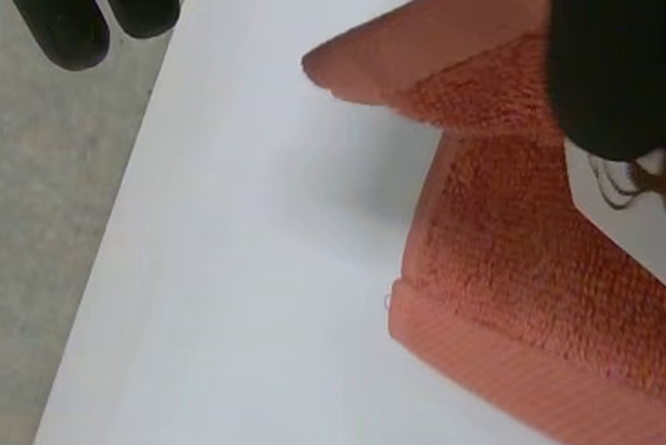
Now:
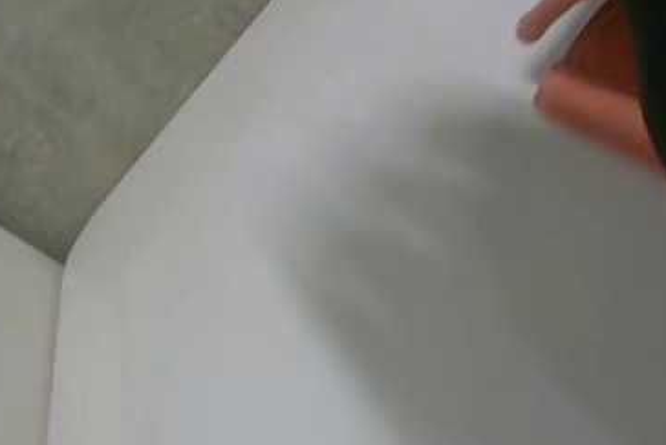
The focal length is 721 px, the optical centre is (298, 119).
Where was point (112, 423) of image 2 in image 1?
out of view
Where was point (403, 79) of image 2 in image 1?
[263, 281]
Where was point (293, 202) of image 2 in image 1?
out of view
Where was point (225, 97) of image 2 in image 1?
[107, 315]
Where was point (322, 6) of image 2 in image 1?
[167, 187]
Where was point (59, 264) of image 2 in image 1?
out of view
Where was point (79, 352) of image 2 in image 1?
out of view
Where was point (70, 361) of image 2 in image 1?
out of view
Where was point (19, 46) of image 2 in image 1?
out of view
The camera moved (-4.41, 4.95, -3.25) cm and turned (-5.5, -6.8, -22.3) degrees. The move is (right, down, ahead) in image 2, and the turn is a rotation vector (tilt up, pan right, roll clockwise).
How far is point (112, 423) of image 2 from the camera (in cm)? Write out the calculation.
Same point in image 1: out of view, so can't triangulate
Depth: about 32.5 cm
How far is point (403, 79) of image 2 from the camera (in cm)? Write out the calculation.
Same point in image 1: (263, 281)
Lens distortion: small
With the camera's turn undone = (263, 281) rotated by (5.5, 6.8, 22.3) degrees = (302, 202)
Shift in y = 202 - 79 = 123 px
Pixels from centre = 202 - 119 = 83 px
Depth = (focal length * move down - pixels from centre * move ahead) / shift = (721 * 4.95 - 83 * (-3.25)) / 123 = (3568.95 - (-269.75)) / 123 = 3838.7 / 123 = 31.2 cm
